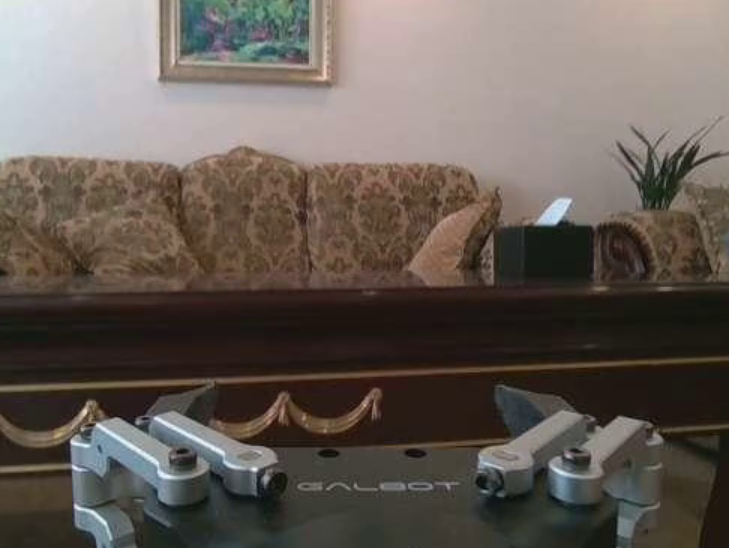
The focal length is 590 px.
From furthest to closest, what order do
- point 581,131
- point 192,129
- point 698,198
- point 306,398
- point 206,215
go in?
point 581,131 > point 192,129 > point 206,215 > point 698,198 > point 306,398

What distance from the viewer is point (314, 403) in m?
0.696

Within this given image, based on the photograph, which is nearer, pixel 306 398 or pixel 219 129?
pixel 306 398

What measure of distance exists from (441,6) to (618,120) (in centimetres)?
109.2

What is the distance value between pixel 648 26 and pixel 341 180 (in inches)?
75.85

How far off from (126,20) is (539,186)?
2.139 metres

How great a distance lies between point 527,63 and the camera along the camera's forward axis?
9.812 feet

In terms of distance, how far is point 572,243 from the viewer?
95.0 cm

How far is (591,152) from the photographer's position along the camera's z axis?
3072 mm

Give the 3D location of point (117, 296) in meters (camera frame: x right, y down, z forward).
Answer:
(-0.270, 0.025, 0.628)

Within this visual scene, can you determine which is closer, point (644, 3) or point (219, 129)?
point (219, 129)

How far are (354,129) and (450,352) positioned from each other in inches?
88.37

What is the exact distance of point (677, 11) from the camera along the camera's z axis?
3.154 m

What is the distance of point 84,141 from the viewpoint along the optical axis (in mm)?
2568

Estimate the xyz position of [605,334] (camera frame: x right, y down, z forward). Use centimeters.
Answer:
(30.5, 7.6, 76.5)

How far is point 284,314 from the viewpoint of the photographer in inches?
26.22

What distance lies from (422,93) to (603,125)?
97.8 cm

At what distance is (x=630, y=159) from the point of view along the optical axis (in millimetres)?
2877

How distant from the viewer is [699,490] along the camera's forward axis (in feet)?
4.505

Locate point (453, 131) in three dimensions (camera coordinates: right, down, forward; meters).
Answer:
(0.437, -0.706, 2.921)

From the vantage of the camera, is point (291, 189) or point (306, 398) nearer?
point (306, 398)

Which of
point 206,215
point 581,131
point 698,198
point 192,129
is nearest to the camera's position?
point 698,198

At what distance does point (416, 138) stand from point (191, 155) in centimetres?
108.1
